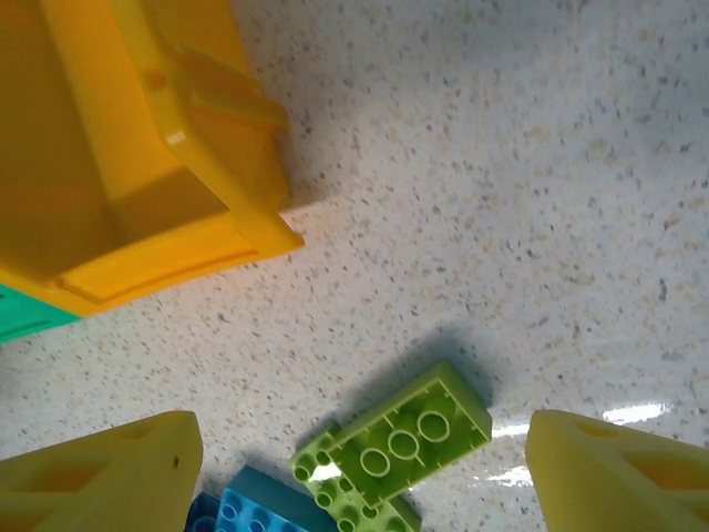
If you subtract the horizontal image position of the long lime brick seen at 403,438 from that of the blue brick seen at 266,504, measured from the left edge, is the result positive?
no
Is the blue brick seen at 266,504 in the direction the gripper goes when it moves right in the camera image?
no
